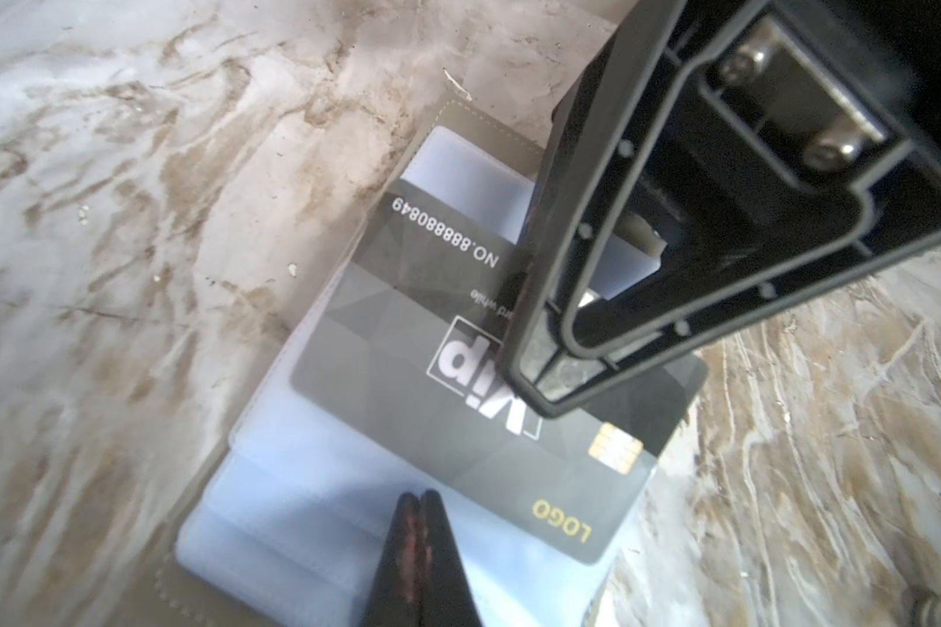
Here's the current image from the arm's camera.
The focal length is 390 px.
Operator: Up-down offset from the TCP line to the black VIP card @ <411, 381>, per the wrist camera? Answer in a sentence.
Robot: In the eye-in-hand camera, the up/down gap between the gripper's aim and the black VIP card @ <411, 381> is 3.0 centimeters up.
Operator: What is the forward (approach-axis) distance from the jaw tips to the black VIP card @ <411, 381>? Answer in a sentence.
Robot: The black VIP card @ <411, 381> lies ahead of the gripper tips, along the gripper axis, by 0.9 centimeters.
